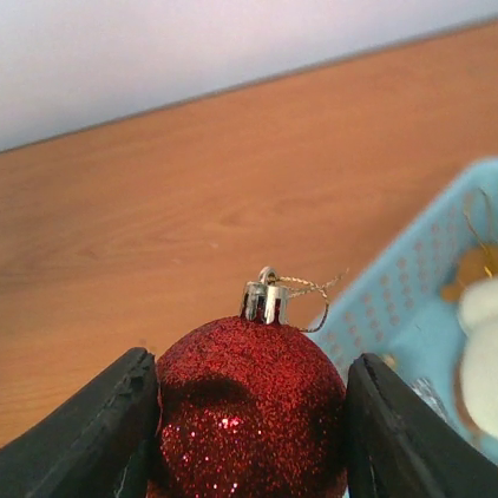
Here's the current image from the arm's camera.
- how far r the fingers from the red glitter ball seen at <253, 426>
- I estimate 0.017m.
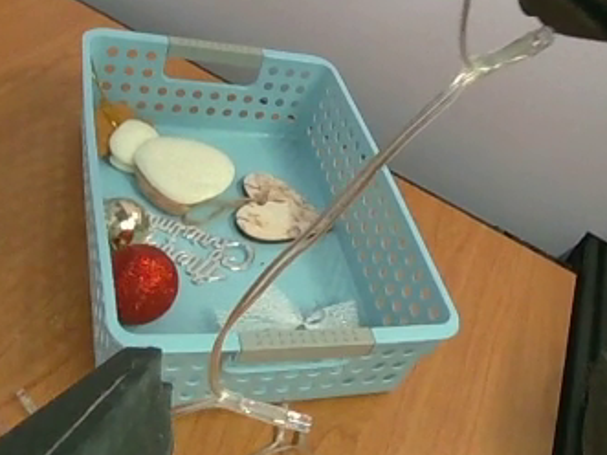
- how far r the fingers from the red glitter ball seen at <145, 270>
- I estimate 0.365m.
